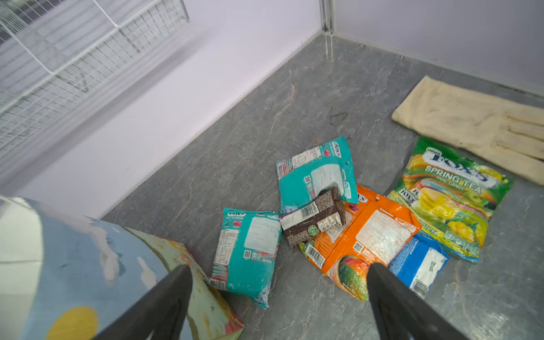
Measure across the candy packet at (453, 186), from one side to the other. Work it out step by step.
True size ≈ 14.0 cm
Edges: (429, 235), (468, 158)
Apparent size = √((468 - 429)² + (235 - 158)²) = 86 px
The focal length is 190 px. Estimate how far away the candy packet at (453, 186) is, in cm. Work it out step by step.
Depth = focal length × true size / apparent size = 190 × 14.0 / 86 = 30.9 cm
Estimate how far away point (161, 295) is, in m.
0.073
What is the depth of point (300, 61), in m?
0.617
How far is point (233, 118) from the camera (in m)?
0.586
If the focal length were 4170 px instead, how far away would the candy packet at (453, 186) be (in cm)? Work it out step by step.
Depth = focal length × true size / apparent size = 4170 × 14.0 / 86 = 678.8 cm
